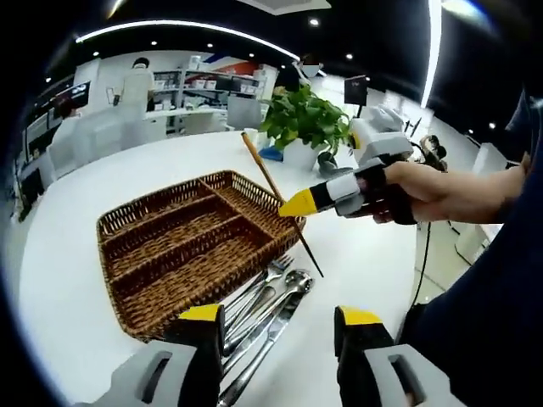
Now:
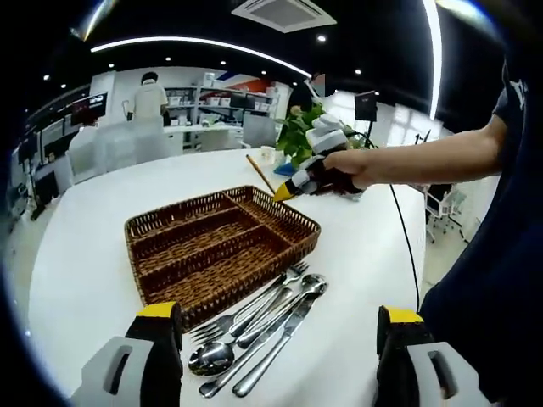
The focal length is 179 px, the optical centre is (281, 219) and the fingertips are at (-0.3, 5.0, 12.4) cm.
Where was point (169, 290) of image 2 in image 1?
[143, 293]
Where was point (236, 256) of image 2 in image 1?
[213, 251]
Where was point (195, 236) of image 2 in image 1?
[169, 230]
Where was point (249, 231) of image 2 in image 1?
[226, 223]
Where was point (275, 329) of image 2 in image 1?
[257, 334]
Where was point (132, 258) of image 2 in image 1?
[103, 260]
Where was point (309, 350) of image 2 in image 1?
[294, 356]
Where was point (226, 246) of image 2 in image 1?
[201, 241]
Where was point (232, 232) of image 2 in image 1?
[208, 224]
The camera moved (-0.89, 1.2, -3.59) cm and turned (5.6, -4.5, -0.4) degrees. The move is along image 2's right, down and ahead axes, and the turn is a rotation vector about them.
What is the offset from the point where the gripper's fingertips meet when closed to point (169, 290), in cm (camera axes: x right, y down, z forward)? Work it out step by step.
Match in image 1: (143, 293)
Lens distortion: too large to triangulate
Depth by eye ≈ 22.0 cm
Right of the camera ≈ -17.2 cm
Down from the camera ≈ 10.8 cm
Offset = (right, down, depth) - fingertips = (-17.2, 10.8, 22.0) - (-0.3, 5.0, 12.4) = (-16.9, 5.8, 9.6) cm
If I closed now, would that point be between the fingertips? no
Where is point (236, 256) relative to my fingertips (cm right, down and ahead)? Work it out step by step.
Match in image 1: (213, 251)
Lens distortion: small
Corrected for the turn = (213, 251) rotated by (-5.6, 4.5, 0.4) degrees = (227, 268)
Disparity in y = 268 - 256 = 12 px
Pixels from centre = 268 - 219 = 49 px
Depth = (focal length × move down - pixels from centre × move ahead) / disparity = (179 × 1.2 - 49 × (-3.59)) / 12 = (214.8 - (-175.91)) / 12 = 390.71 / 12 = 32.6 cm
Right of the camera ≈ -8.5 cm
Down from the camera ≈ 6.9 cm
Offset = (right, down, depth) - fingertips = (-8.5, 6.9, 32.6) - (-0.3, 5.0, 12.4) = (-8.2, 1.9, 20.2) cm
If I closed now, would that point be between the fingertips? no
